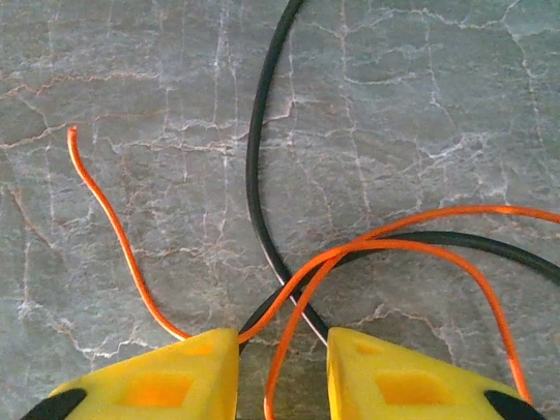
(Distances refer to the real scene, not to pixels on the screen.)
Straight-line distance, the point at (341, 388) to the point at (89, 303): 8 centimetres.
The camera depth at the point at (251, 209) is 11 centimetres.
The distance from the camera to the point at (136, 155) comes out to 12 centimetres.
Measured from the camera, the point at (78, 153) is 12 centimetres away.
When the point at (89, 303) and the point at (341, 388) are compared by camera distance, the farther is the point at (89, 303).
The depth of the point at (402, 317) is 10 centimetres.
The camera sees the point at (252, 384) at a depth of 11 centimetres.
